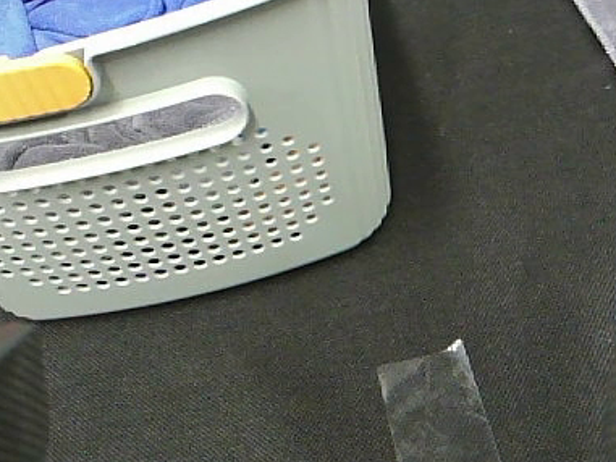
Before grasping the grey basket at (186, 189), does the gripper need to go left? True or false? true
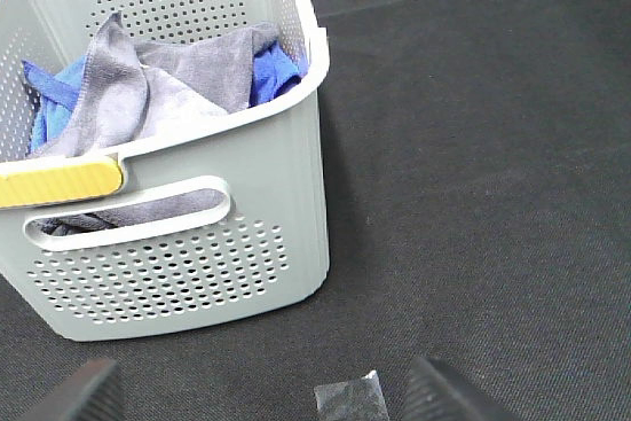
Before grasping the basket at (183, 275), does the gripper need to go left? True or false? true
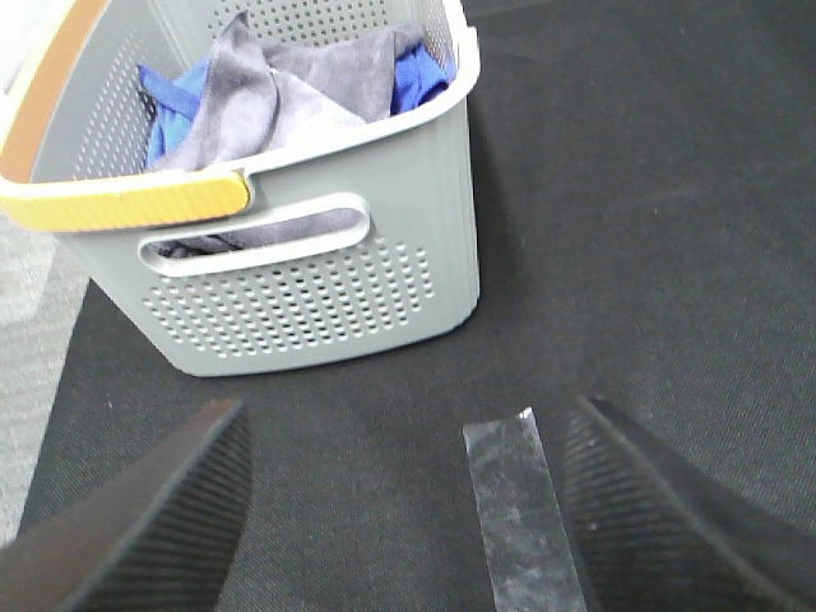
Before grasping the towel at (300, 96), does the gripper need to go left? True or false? true
